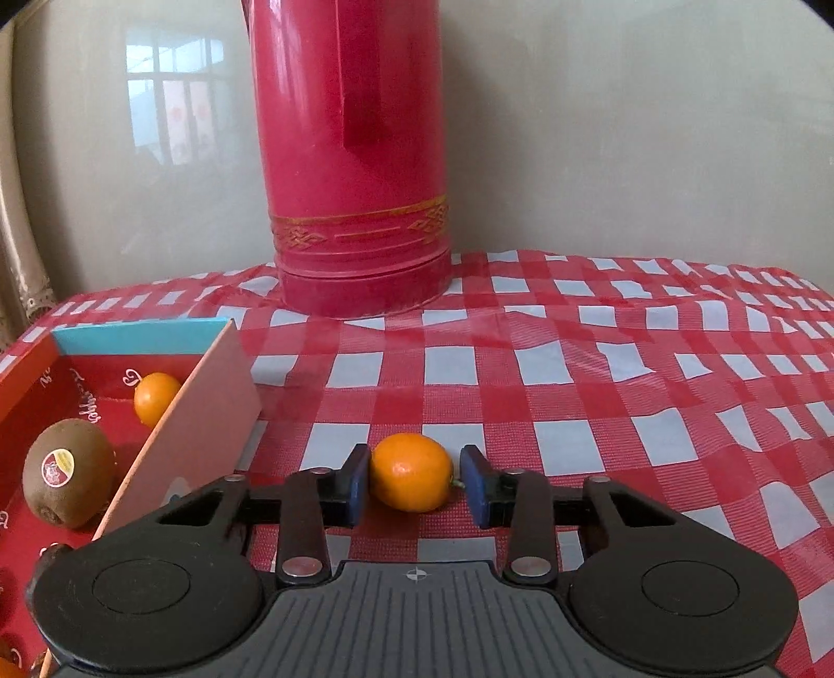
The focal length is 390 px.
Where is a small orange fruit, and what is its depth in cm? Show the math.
Pixel: (412, 479)
Opposite edges: (412, 432), (412, 512)
Span in pixels = 512 - 432 = 80 px
Physical span ~ 3.1 cm
Distance from the camera = focal length * physical span / span in pixels = 390 * 3.1 / 80 = 15.1 cm
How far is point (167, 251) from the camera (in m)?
0.408
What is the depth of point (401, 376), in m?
0.224
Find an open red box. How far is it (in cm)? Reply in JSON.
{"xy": [206, 412], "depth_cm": 14.3}
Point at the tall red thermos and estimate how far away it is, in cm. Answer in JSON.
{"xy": [357, 157], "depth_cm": 21.8}
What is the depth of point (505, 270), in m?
0.338
